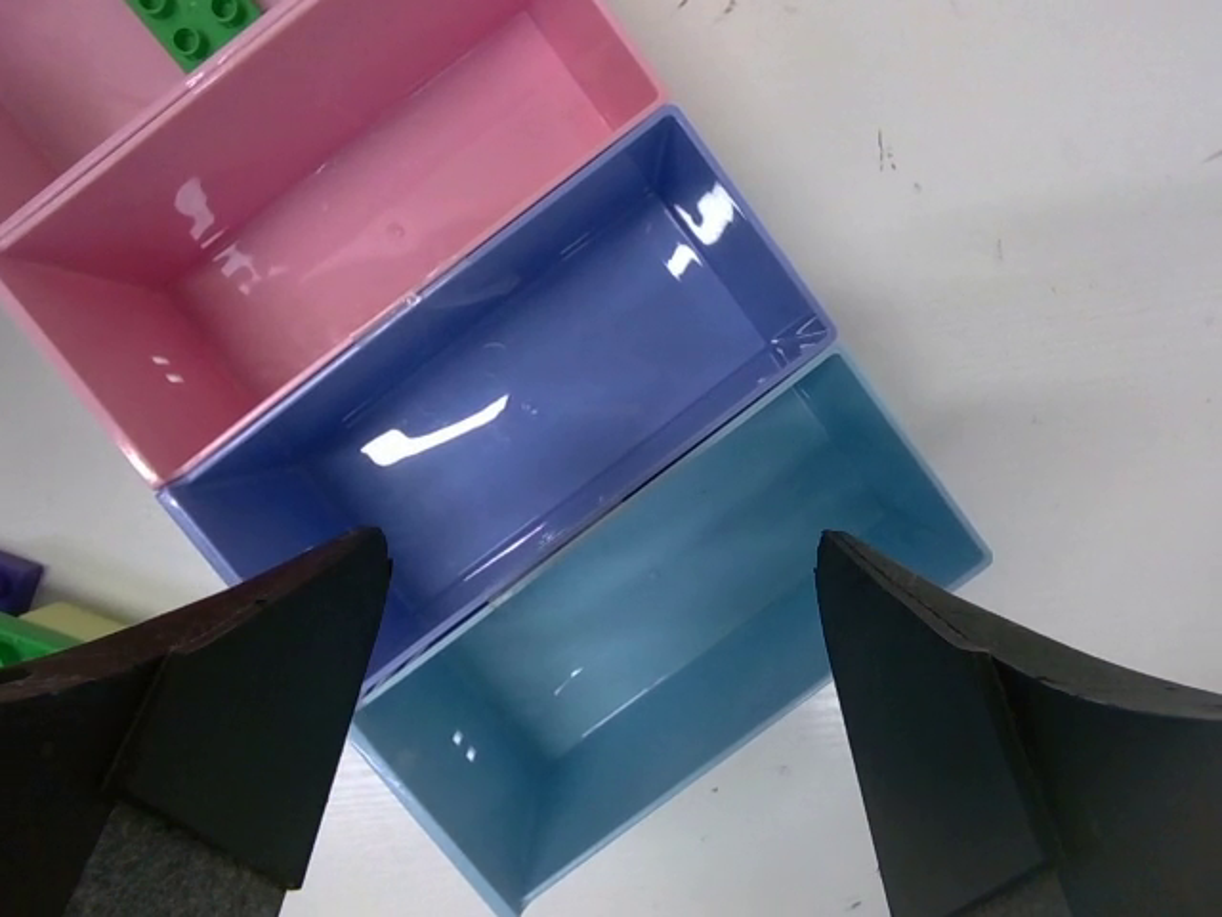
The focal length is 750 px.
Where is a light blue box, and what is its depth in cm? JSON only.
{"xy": [726, 631], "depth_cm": 27.1}
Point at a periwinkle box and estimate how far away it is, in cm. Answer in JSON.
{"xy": [516, 363], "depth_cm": 26.0}
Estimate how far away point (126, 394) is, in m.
0.20
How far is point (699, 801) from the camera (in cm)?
27.9
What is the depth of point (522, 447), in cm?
26.3
